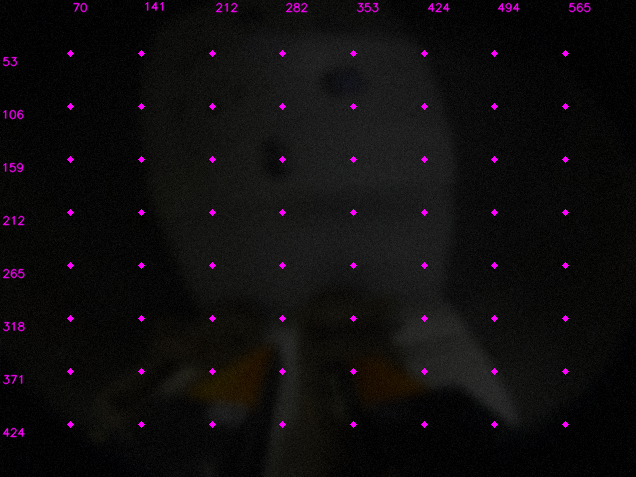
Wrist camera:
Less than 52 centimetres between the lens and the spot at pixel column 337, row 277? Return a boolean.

true

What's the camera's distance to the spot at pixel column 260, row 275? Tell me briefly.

25.5 centimetres, roughly.

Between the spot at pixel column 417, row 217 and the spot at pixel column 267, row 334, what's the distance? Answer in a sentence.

It's about 22.7 centimetres.

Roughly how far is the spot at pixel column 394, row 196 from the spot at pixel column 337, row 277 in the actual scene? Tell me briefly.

Roughly 11.6 centimetres.

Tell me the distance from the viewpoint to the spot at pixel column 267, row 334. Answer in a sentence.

It's 25.4 centimetres away.

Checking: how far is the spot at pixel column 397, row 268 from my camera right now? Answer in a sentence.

That's 24.8 centimetres.

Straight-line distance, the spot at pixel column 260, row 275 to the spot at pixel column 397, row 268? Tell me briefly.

approx 15.4 centimetres

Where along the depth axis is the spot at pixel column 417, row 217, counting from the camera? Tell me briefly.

22.5 centimetres.

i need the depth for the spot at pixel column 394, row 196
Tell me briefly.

Close to 21.8 centimetres.

